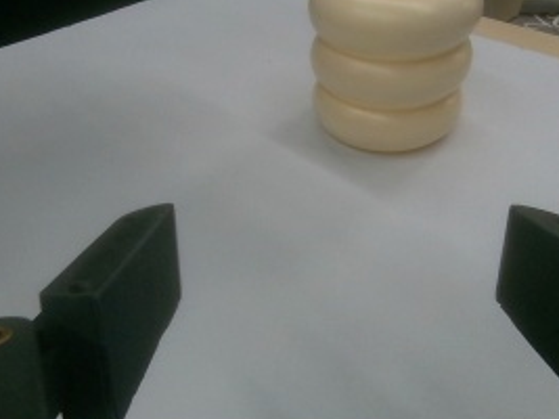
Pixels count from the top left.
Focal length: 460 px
From the camera, how far is the surface at 394,342? (Unit: cm) Use a full sentence.
The surface at 394,342 appears at a camera distance of 20.3 centimetres.
What's the camera's distance to the cup at 396,51? (Unit: cm) Use a full sentence.
Looking through the camera, the cup at 396,51 is about 24.4 centimetres away.
Straight-line distance, the cup at 396,51 to the surface at 101,208? (Unit: cm) Use a full sentence.
A straight line from the cup at 396,51 to the surface at 101,208 would be 19.5 centimetres long.
For this photo, is the surface at 218,187 or the surface at 7,323 closer to the camera? Use a full sentence.
In the comparison between the surface at 218,187 and the surface at 7,323, the closer to the camera is the surface at 7,323.
Please compare the surface at 101,208 and the surface at 543,365 and say which is nearer to the camera. Use a full sentence.
Weighing the surface at 101,208 against the surface at 543,365 for camera distance, the nearer is the surface at 543,365.
Compared with the surface at 191,380, is the surface at 246,105 closer to the camera?
Nope.
Compute the norm of the vector from the surface at 394,342 to the surface at 543,365. (Unit: cm) Use a full sentence.
The 3D distance between the surface at 394,342 and the surface at 543,365 comes to 6.2 centimetres.
